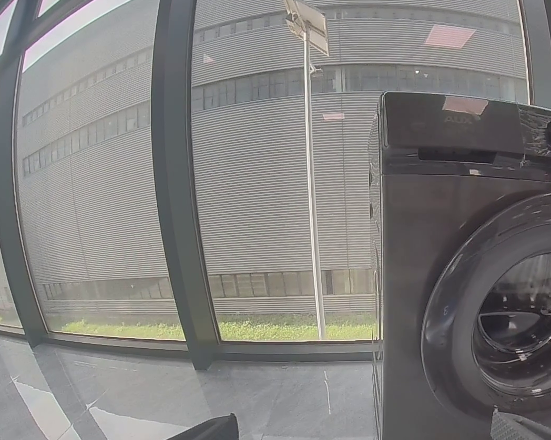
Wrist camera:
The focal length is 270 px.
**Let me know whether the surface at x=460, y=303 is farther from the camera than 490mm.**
No.

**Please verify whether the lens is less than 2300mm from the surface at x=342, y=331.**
Yes.

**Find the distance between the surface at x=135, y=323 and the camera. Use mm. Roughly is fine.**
About 1381mm.

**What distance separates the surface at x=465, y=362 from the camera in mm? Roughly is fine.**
About 324mm.

